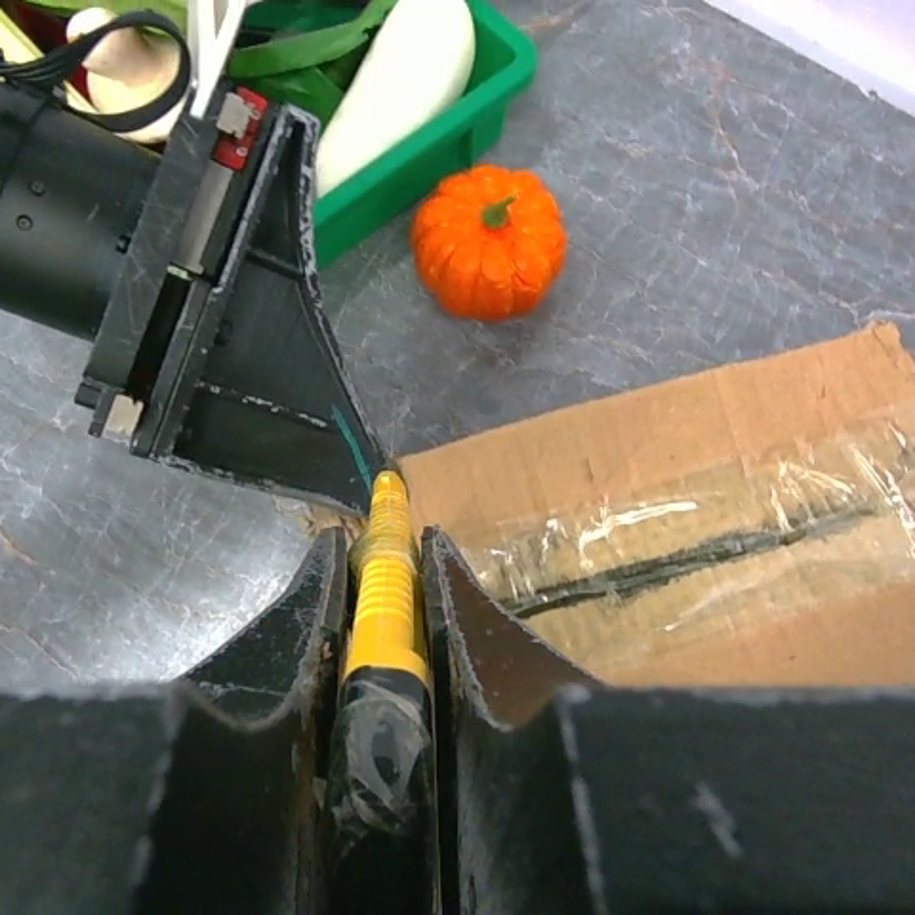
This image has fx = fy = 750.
[INFO] width of the small orange pumpkin: 8 centimeters
